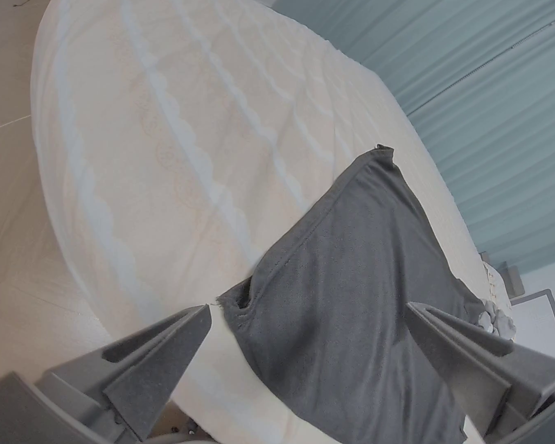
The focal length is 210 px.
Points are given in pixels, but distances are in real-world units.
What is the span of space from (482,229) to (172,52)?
6.485ft

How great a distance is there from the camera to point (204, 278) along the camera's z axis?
0.123 metres

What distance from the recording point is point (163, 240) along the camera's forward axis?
0.118 m

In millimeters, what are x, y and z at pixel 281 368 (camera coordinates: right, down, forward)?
(0, 95, 123)

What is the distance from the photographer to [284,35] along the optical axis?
0.329 m

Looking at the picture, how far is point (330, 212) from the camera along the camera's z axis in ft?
0.671

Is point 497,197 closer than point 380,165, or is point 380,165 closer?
point 380,165

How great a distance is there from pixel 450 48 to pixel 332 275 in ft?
5.604

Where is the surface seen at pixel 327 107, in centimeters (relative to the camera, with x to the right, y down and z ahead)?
(7.4, -17.8, 29.6)

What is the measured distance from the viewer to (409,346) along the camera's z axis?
0.675 ft

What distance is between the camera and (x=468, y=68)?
0.809 metres

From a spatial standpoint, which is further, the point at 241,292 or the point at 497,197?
the point at 497,197

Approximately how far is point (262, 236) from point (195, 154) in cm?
7.6

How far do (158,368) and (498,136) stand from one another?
1.804 meters

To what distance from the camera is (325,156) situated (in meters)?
0.239

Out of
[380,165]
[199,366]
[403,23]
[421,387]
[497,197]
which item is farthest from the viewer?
[497,197]

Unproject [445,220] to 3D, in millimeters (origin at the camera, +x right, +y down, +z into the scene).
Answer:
(560, 5, 581)

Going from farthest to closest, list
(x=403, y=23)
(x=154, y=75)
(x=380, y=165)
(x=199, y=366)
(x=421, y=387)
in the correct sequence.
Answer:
1. (x=403, y=23)
2. (x=380, y=165)
3. (x=421, y=387)
4. (x=154, y=75)
5. (x=199, y=366)

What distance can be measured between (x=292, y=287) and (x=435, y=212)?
0.584 meters

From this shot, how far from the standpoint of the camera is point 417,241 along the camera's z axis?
330 mm

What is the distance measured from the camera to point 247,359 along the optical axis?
0.389ft

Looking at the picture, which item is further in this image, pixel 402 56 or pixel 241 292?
pixel 402 56

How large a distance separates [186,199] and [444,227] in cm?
69.6
